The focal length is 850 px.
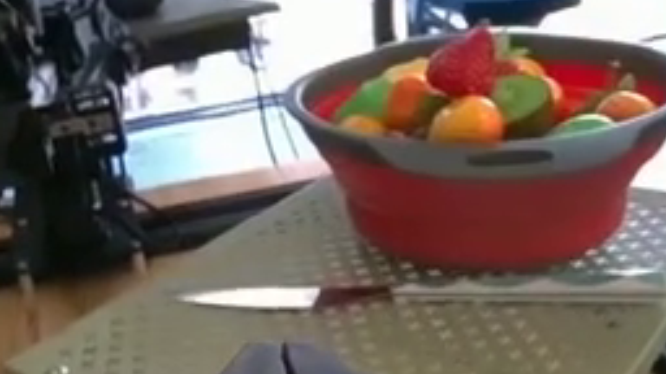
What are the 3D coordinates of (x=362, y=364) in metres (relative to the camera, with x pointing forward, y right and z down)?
(0.357, 0.012, 0.075)

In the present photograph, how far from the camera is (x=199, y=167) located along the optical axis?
3406 mm

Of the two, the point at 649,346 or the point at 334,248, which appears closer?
the point at 649,346

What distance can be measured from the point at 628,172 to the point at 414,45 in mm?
175

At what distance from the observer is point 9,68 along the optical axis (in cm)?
58.4

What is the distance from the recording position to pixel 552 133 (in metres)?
0.386

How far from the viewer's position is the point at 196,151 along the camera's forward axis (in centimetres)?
356.8

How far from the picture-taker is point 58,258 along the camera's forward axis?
0.778 m

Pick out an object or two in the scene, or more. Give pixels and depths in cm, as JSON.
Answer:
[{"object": "red bowl", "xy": [506, 185], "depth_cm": 36.5}, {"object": "silver knife", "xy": [365, 294], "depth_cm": 40.7}]

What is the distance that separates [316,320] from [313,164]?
1.937ft

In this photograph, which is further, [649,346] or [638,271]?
[638,271]

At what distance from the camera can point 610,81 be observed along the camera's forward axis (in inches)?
18.18

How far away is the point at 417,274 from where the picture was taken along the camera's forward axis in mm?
420

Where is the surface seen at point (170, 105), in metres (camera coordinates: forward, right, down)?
(3.884, -0.761, -0.379)

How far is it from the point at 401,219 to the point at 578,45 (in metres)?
0.171

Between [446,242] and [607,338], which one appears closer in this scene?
[607,338]

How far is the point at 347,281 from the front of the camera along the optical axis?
42.5 centimetres

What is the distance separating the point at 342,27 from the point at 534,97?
3.649 metres
